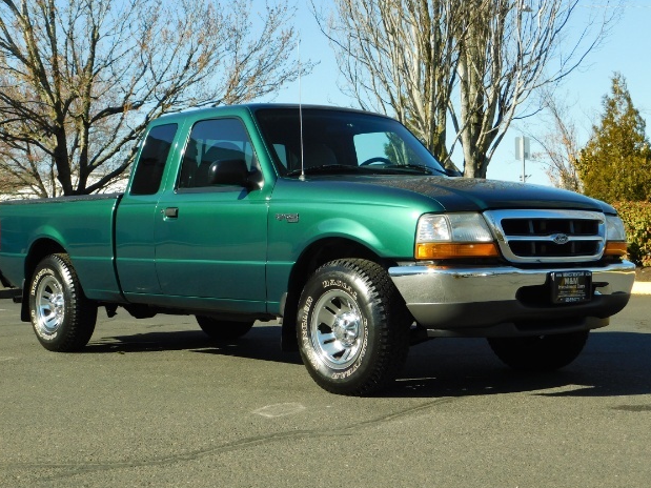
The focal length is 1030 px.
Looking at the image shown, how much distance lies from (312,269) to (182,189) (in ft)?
4.61

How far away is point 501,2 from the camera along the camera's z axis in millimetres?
19213

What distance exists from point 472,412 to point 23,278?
199 inches

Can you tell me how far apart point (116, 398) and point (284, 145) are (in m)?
2.11

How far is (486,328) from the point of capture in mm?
6002

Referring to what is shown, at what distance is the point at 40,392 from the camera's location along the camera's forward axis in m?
6.73

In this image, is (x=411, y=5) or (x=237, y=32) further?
(x=237, y=32)

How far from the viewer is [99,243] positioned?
27.2 ft

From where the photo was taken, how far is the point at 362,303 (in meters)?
6.14

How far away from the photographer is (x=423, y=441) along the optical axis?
16.5 ft

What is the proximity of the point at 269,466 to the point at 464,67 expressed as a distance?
53.0 ft

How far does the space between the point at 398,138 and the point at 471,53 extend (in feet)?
39.5

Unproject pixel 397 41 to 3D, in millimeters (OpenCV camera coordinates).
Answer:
(1362, -3856, 19704)

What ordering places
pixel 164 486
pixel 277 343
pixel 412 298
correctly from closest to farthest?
pixel 164 486, pixel 412 298, pixel 277 343

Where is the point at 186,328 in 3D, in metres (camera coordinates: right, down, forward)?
(-1.48, 0.90, 11.02)

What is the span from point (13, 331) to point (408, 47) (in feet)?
36.4

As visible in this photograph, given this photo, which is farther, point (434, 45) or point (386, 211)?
point (434, 45)

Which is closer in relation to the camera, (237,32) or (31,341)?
(31,341)

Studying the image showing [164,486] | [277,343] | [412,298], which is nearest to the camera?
[164,486]

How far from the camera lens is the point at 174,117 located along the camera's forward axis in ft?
26.5

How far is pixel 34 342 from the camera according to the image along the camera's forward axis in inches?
382

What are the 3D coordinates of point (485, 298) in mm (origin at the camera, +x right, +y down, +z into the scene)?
(909, 308, 5877)

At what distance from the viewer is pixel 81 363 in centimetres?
815
